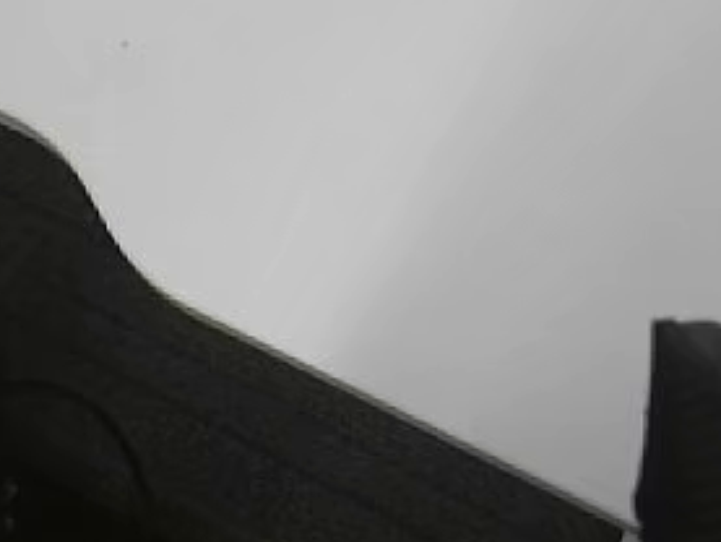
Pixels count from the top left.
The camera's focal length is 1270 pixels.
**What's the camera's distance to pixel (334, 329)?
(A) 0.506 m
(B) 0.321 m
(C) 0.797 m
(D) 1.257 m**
(B) 0.321 m

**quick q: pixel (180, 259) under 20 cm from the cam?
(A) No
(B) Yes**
(A) No

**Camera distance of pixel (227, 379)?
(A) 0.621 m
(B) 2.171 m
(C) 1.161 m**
(C) 1.161 m

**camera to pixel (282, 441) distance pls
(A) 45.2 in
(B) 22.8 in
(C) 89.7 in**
(A) 45.2 in

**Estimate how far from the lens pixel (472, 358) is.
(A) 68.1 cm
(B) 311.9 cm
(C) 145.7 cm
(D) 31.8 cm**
(D) 31.8 cm

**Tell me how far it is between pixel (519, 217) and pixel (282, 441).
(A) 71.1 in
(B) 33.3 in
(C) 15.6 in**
(B) 33.3 in

